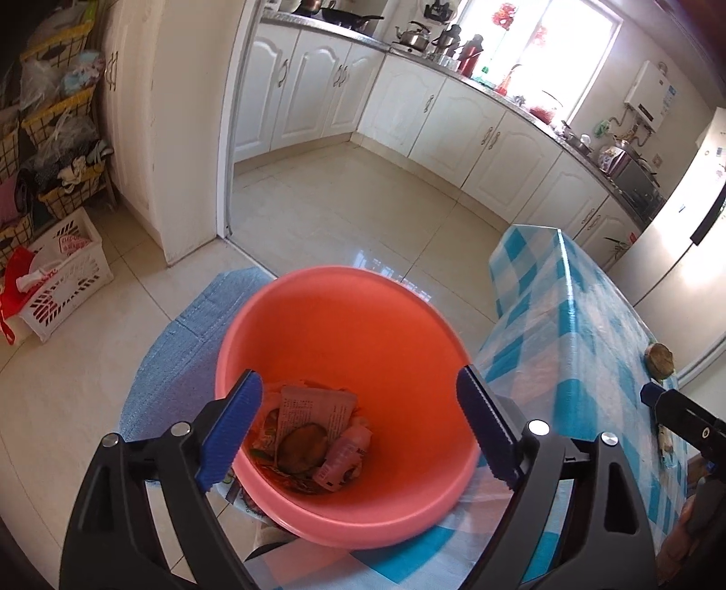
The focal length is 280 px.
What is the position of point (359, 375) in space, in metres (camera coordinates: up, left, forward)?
(-0.097, 0.000, 0.333)

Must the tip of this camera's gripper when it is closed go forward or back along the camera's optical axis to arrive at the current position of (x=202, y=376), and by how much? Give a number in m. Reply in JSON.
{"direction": "forward", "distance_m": 0.055}

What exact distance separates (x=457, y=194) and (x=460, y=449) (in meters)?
1.769

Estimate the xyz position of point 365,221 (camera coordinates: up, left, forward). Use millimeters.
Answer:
(333, -25, 1210)

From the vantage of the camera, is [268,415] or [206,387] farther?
[268,415]

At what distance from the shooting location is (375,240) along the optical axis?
3.772 ft

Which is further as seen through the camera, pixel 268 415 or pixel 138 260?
pixel 138 260

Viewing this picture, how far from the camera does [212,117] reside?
20.91 inches

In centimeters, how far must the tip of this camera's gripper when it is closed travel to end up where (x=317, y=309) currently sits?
12.8

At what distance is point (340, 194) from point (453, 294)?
2.308 feet

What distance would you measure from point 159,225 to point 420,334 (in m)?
0.760

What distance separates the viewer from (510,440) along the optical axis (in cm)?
6.5

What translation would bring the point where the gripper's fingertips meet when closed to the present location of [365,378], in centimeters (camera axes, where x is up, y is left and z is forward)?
(-6.6, -0.8, 20.1)

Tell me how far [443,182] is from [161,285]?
1.670 meters

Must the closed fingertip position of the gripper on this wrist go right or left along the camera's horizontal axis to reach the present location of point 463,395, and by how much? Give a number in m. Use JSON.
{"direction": "right", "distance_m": 0.042}

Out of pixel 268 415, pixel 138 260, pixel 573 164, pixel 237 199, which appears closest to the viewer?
pixel 268 415

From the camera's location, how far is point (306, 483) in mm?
278

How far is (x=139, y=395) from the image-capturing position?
0.495 feet

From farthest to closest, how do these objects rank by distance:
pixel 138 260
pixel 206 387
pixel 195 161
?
pixel 138 260
pixel 195 161
pixel 206 387

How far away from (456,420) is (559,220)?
175.7 centimetres

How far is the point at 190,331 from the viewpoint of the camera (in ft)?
0.627

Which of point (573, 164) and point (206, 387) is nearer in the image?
point (206, 387)

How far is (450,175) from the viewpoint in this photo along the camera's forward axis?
1608 mm

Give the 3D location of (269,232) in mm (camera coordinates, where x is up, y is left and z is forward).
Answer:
(238, 333, 975)

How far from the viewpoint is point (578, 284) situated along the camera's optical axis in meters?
0.263

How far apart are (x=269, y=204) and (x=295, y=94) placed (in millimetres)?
564

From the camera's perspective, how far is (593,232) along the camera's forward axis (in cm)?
126.9
